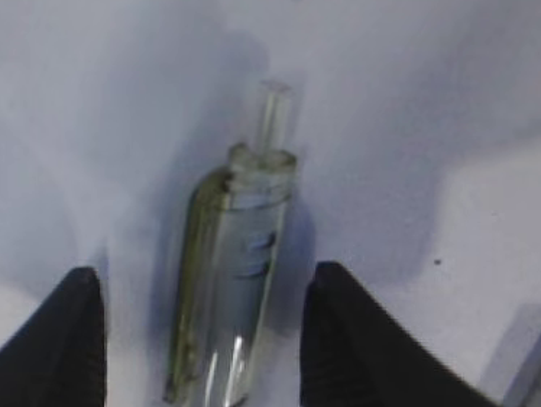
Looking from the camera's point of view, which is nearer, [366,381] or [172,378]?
[366,381]

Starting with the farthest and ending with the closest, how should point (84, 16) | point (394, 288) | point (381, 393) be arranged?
point (394, 288) > point (84, 16) > point (381, 393)

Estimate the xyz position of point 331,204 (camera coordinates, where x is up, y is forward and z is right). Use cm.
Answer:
(0.0, 12.1, 1.0)

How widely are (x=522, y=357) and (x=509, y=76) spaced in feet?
0.167

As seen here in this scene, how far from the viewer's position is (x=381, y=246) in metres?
0.125

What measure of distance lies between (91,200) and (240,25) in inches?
1.52

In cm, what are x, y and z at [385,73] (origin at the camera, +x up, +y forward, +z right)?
(2.1, 11.4, 1.8)

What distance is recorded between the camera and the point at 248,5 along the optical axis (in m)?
0.108

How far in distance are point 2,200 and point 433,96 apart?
0.073 meters

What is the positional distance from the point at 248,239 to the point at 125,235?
2.3cm

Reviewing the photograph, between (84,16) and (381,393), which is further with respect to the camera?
(84,16)

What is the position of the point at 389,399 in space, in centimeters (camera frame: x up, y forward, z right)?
(-2.1, 8.2, 1.3)

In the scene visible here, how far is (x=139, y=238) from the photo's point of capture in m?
0.121

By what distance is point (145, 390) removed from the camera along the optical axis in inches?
5.20

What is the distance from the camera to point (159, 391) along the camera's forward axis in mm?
132

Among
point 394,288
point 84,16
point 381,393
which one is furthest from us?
point 394,288

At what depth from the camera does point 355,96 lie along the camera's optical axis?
0.115 meters

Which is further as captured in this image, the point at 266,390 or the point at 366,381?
the point at 266,390

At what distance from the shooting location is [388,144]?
118mm

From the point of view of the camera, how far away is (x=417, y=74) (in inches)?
4.49

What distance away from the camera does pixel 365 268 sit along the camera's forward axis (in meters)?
0.126

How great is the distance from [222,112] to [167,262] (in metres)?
0.028

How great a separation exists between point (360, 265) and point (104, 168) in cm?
4.7
